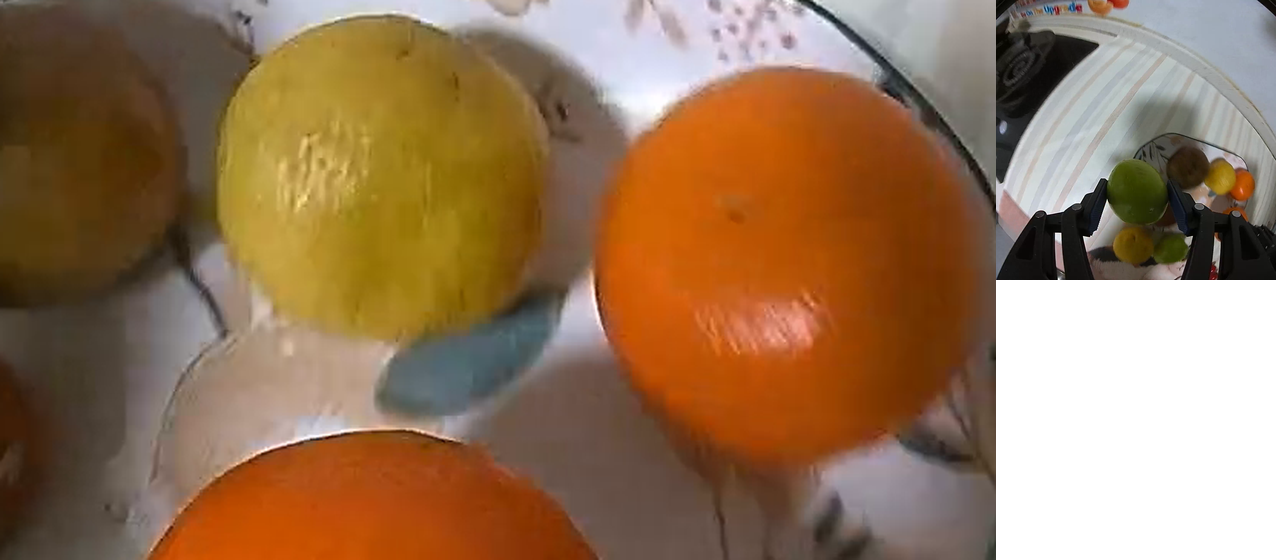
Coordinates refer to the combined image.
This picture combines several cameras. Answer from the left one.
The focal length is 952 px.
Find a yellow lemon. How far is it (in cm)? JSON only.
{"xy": [381, 175], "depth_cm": 13.9}
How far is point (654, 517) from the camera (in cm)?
16.4
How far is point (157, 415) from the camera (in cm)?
20.2
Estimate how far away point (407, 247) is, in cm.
14.3
